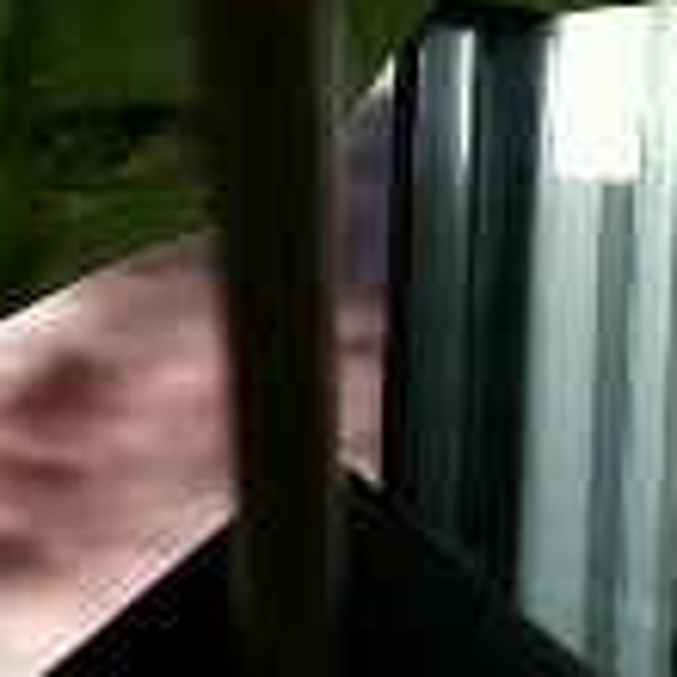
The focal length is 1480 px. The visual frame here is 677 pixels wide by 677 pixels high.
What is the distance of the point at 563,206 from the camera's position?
0.972 feet

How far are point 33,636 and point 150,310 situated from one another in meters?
0.062

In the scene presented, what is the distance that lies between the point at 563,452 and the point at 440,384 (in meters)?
0.031

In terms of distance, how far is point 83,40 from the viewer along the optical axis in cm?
22.2

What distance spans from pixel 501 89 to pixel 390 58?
0.094 ft

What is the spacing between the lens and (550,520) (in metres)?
0.302

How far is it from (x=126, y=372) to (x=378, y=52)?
7.3 centimetres

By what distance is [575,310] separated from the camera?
29.9cm

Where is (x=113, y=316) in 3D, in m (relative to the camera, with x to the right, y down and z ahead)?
(-0.040, -0.004, 0.262)

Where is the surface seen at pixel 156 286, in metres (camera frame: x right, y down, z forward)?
(-0.033, -0.009, 0.264)

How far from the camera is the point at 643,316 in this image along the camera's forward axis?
30.4cm

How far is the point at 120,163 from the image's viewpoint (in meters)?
0.251

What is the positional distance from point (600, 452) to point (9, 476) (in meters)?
0.121

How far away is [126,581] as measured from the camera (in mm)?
268

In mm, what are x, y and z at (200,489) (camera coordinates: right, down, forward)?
(-25, 28, 271)

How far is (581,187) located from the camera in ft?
0.975

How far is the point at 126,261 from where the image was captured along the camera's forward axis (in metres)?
0.261

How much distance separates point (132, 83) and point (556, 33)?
0.321 ft
